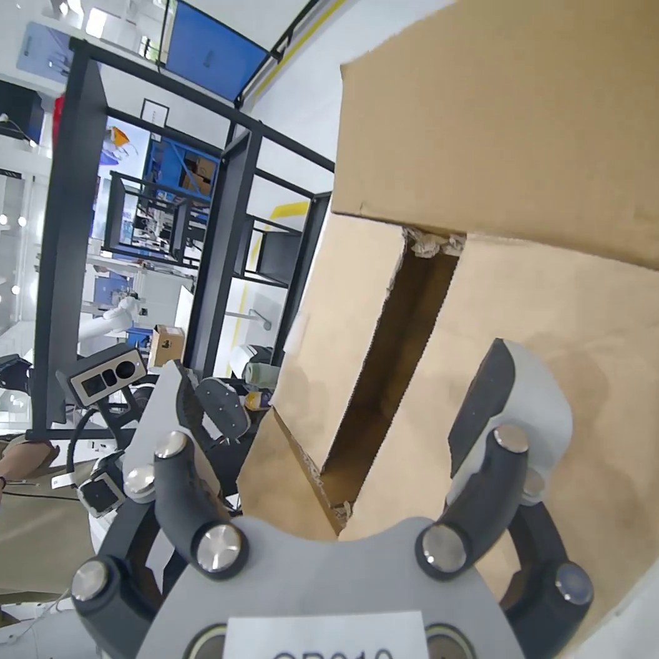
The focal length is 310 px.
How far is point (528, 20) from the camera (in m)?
0.126
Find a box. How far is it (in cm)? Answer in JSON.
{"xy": [581, 131], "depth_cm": 11.6}
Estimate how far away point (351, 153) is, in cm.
25.8
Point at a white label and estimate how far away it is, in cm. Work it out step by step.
Position in the image: (370, 634)
Edge pixels: (226, 635), (425, 635)
Size in pixels = 425 - 226 = 199 px
True size: about 3.2 cm
Depth = focal length * true size / size in pixels = 310 * 3.2 / 199 = 5.0 cm
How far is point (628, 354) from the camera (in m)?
0.106
